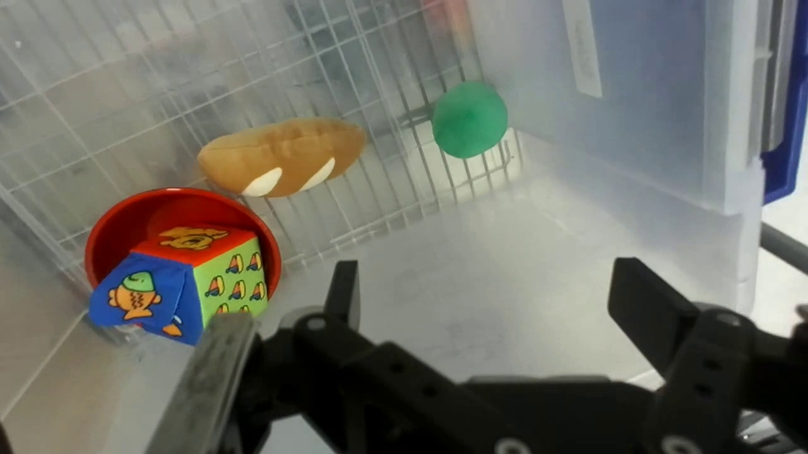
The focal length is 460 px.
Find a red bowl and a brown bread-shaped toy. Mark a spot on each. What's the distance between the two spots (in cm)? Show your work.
Red bowl: at (94, 251), depth ≈ 39.3 cm
Brown bread-shaped toy: at (283, 155), depth ≈ 39.0 cm
Offset in the image plane ≈ 18.1 cm
Depth offset = 39.3 - 39.0 = 0.3 cm
Total distance = √(offset in the image plane² + depth offset²) = √(18.1² + 0.3²) = 18.1 cm
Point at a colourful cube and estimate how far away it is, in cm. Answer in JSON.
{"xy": [230, 277], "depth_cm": 39.6}
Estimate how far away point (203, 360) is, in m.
0.100
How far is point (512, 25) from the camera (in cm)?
37.9
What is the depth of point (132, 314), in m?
0.377
